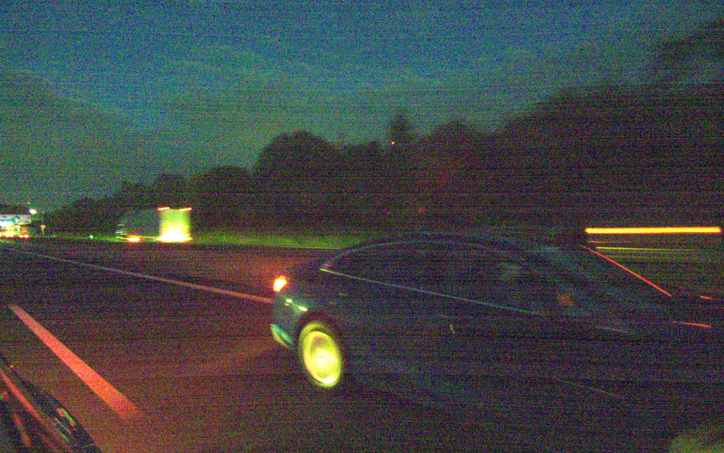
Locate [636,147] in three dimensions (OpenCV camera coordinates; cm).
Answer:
(1763, -476, 2368)

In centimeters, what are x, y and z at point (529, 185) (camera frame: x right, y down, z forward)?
(1328, -296, 2889)

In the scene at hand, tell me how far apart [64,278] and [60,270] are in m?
3.68

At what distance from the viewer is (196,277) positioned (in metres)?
12.6

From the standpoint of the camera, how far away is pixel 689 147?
2119cm

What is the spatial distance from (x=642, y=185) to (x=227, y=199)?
51.2 metres

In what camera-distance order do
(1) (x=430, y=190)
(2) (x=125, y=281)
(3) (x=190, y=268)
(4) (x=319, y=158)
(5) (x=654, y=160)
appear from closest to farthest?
(2) (x=125, y=281) → (3) (x=190, y=268) → (5) (x=654, y=160) → (1) (x=430, y=190) → (4) (x=319, y=158)

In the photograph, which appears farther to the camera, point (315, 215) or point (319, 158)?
point (319, 158)

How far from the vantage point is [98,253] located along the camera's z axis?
20.7 meters

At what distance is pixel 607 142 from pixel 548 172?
3.85m

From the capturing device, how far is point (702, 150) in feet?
68.8

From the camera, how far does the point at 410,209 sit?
3389cm

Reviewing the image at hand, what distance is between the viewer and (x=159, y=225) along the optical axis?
43.6 metres

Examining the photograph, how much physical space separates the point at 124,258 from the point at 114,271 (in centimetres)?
322

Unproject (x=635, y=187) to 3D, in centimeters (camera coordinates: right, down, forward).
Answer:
(1836, -240, 2474)

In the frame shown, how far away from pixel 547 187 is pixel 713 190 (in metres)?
8.85

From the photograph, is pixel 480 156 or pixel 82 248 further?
pixel 480 156

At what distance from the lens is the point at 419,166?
1331 inches

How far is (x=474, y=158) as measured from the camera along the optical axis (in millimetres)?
32555

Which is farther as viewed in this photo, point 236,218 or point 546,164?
point 236,218

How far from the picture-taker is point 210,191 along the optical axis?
185 ft

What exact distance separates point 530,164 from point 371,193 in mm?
15148

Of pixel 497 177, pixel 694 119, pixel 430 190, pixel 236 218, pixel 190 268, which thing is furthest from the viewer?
pixel 236 218
